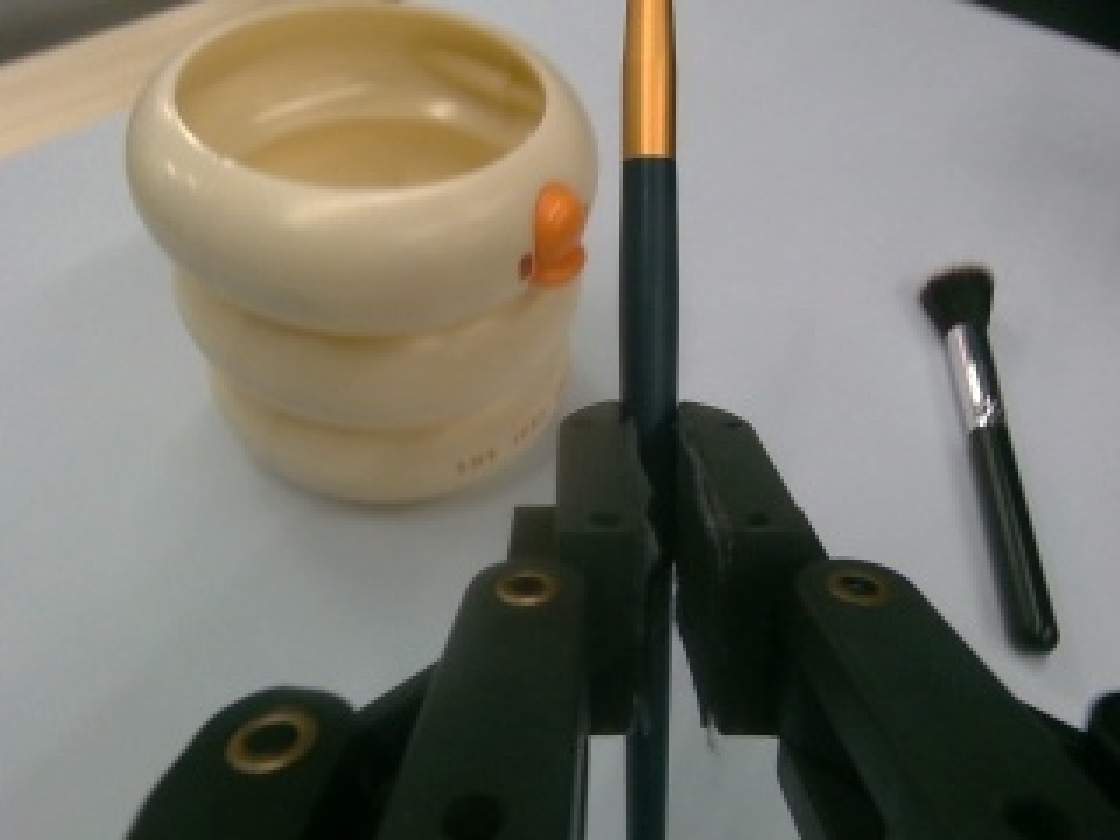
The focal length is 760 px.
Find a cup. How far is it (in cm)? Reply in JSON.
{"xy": [362, 148], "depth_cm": 20.7}
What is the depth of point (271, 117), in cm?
19.0
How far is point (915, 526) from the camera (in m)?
0.229
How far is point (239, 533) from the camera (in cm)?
20.2
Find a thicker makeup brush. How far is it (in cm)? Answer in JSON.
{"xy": [960, 288], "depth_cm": 27.8}
